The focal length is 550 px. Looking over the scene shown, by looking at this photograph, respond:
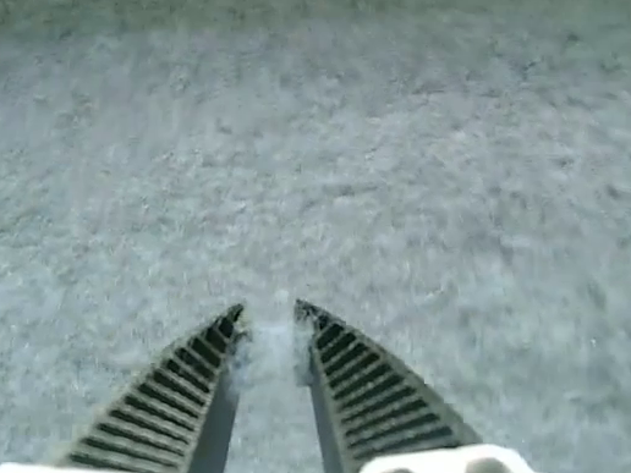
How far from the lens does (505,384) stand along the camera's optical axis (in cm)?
20.5

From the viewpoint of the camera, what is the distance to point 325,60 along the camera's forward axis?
0.30m

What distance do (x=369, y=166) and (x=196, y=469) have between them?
0.19 meters

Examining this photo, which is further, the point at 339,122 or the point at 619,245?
the point at 339,122

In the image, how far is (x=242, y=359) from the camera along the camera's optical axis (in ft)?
0.38

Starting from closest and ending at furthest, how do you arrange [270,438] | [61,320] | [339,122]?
[270,438], [61,320], [339,122]

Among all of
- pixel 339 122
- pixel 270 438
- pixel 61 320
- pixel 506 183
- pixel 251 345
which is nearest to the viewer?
pixel 251 345

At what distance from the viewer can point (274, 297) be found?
0.23m

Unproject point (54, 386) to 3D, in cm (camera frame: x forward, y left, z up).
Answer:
(20.9, 10.0, -5.8)

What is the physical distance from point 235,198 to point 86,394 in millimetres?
102

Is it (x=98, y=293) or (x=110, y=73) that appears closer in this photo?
(x=98, y=293)

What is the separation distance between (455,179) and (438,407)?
0.17 meters

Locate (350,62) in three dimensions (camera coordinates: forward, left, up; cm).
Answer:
(29.4, -1.9, 9.3)

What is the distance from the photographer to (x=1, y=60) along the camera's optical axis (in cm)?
30.5

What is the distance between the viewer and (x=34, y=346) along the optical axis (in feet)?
0.71

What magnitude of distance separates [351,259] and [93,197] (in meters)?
0.12

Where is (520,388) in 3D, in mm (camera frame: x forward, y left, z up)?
(204, -74, -55)

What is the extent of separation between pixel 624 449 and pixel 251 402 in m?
0.13

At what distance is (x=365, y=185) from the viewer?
0.25 metres

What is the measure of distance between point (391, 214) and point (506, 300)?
0.06 m

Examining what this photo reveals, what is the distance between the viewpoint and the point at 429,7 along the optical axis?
314mm

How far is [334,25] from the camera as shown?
0.31m

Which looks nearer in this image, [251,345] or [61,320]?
[251,345]
